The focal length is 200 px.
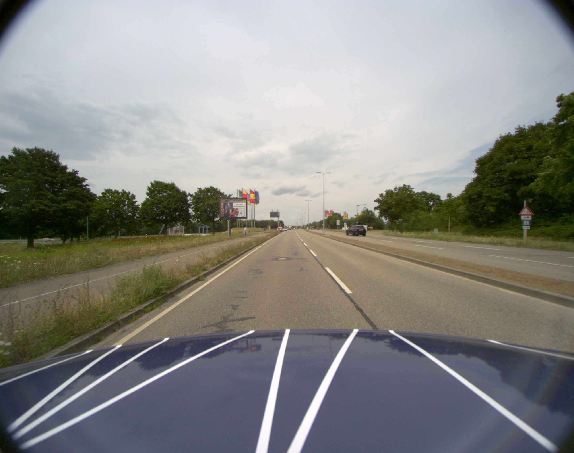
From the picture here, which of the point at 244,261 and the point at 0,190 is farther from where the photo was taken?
the point at 0,190

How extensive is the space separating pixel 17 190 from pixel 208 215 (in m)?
29.0

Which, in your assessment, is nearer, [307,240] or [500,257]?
[500,257]

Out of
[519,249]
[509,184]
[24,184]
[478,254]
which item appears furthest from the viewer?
[24,184]

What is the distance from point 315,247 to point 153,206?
42.8 meters

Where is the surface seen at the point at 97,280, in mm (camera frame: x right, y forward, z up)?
(-5958, 6309, -1613)

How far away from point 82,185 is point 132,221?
58.3 ft

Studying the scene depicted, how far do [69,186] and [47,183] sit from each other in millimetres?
2174

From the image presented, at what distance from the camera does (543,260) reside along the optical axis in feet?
31.5

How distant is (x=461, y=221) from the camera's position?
3335 centimetres

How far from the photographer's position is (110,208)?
1682 inches

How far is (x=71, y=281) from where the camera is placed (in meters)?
6.13

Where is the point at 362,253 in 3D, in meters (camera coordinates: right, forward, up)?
(4.42, 12.01, -1.47)

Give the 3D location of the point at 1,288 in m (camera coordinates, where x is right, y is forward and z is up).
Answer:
(-7.26, 5.10, -1.52)

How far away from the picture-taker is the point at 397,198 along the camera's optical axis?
114 ft

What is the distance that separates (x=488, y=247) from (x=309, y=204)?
5325 cm

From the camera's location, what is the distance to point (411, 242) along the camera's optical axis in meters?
20.6

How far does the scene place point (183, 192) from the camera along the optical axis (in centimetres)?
4881

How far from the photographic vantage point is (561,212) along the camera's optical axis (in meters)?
22.0

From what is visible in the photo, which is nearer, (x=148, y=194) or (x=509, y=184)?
(x=509, y=184)

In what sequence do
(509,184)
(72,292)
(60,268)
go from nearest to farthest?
1. (72,292)
2. (60,268)
3. (509,184)

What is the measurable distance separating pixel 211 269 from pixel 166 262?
331cm

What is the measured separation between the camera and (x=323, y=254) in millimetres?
12114
